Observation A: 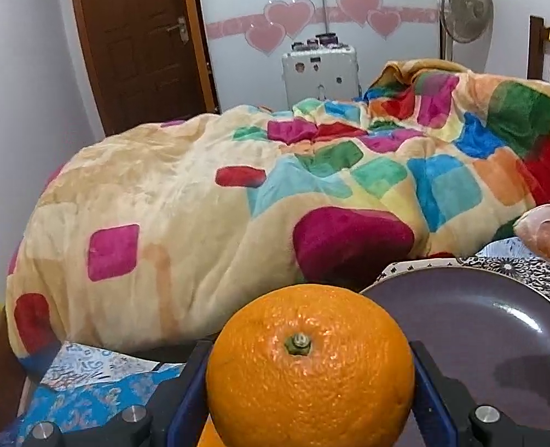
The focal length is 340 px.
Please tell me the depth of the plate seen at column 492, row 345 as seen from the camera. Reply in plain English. From where the picture was taken, the plate seen at column 492, row 345 is about 18.8 centimetres away.
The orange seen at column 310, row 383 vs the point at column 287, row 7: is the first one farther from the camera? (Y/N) N
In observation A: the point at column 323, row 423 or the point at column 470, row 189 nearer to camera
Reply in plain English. Looking at the point at column 323, row 423 and the point at column 470, row 189, what sits nearer the lens is the point at column 323, row 423.
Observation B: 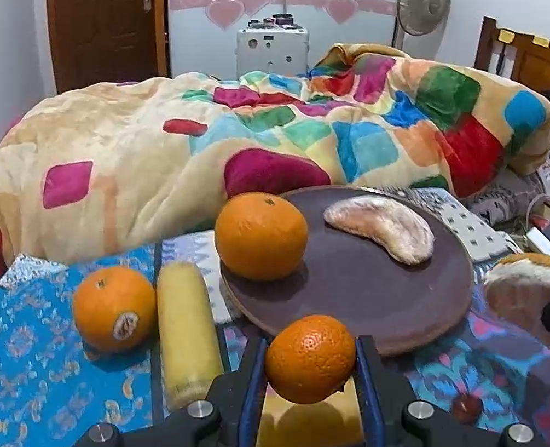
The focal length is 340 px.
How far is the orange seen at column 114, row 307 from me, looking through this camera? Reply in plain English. Looking through the camera, the orange seen at column 114, row 307 is about 18.9 centimetres away.
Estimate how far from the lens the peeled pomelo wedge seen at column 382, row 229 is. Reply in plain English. From the lens, the peeled pomelo wedge seen at column 382, row 229 is about 27.7 centimetres away.
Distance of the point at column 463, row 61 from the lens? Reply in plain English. The point at column 463, row 61 is at a depth of 148.9 centimetres.
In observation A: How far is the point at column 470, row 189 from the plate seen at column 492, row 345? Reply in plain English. Measured point to point, the point at column 470, row 189 and the plate seen at column 492, row 345 are 33.7 centimetres apart.
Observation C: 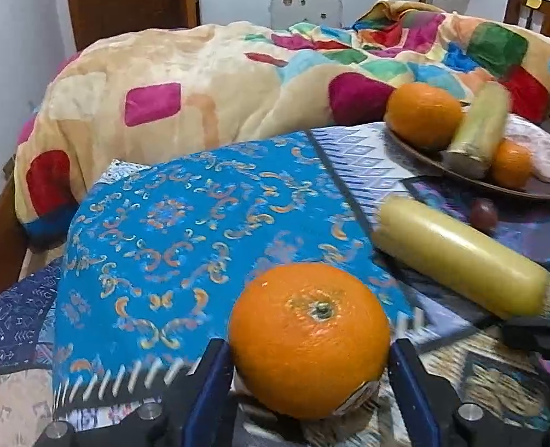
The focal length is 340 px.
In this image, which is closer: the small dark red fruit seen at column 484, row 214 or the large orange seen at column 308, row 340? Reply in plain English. The nearer to the camera, of the small dark red fruit seen at column 484, row 214 and the large orange seen at column 308, row 340, is the large orange.
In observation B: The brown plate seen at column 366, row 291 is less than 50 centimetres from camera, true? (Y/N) Y
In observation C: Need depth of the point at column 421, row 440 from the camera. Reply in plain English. The scene depth at the point at column 421, row 440 is 6.7 centimetres.
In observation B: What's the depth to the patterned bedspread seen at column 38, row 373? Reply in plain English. Along the camera's viewing axis, the patterned bedspread seen at column 38, row 373 is 18.6 centimetres out.
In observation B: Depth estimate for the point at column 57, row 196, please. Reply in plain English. The camera is separated from the point at column 57, row 196 by 45.3 centimetres.
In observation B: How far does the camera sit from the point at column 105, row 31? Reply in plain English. The distance between the camera and the point at column 105, row 31 comes out to 198.0 centimetres.
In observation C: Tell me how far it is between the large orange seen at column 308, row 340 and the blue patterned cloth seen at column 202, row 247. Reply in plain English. The estimated distance from the blue patterned cloth seen at column 202, row 247 to the large orange seen at column 308, row 340 is 12.1 centimetres.
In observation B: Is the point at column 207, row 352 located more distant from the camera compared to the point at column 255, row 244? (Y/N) N
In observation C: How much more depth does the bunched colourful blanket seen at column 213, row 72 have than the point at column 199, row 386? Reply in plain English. Along the depth axis, the bunched colourful blanket seen at column 213, row 72 lies beyond the point at column 199, row 386 by 43.5 centimetres.
